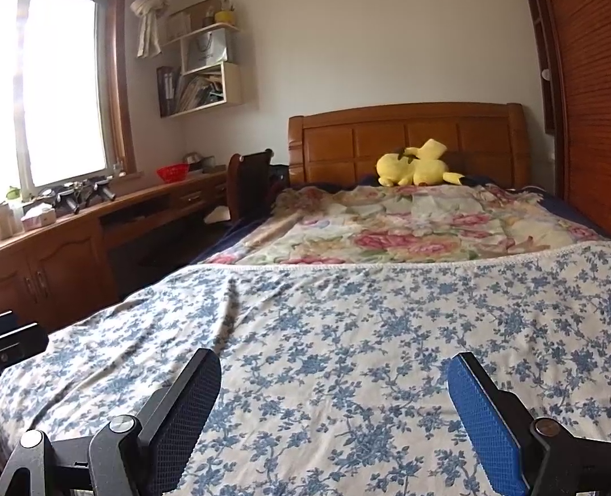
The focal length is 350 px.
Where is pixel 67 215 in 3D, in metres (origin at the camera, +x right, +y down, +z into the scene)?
(-1.024, -0.148, 1.244)

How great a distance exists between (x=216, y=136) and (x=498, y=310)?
7.470 ft

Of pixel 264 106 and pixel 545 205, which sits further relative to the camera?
pixel 264 106

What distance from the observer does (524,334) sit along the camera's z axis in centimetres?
51.8

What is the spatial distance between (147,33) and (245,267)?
179.0 centimetres

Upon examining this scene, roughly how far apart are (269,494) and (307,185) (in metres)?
1.84

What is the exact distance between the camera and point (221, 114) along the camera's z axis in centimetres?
234.7

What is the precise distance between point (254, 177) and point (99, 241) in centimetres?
81.9

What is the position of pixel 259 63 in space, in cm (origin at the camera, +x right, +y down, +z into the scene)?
(-33.3, -126.4, 215.3)

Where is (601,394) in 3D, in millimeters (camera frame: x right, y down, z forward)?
(412, 204, 326)

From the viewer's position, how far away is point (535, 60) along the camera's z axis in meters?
1.59

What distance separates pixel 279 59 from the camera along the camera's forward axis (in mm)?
2108

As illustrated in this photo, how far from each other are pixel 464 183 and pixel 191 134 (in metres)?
1.94

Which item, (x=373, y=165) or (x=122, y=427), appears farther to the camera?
(x=373, y=165)

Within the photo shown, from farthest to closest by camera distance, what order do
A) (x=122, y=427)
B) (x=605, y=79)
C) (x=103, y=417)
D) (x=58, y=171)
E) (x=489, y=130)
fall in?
(x=489, y=130) → (x=58, y=171) → (x=605, y=79) → (x=103, y=417) → (x=122, y=427)

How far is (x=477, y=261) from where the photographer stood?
852mm

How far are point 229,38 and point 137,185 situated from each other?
115.0cm

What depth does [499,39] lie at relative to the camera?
162.9cm

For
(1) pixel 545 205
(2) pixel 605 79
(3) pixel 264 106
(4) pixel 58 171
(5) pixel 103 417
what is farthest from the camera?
(3) pixel 264 106

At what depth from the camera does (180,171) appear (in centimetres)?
207.4

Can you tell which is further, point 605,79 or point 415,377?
point 605,79

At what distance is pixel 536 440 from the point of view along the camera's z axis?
63mm

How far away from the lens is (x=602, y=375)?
35.7cm
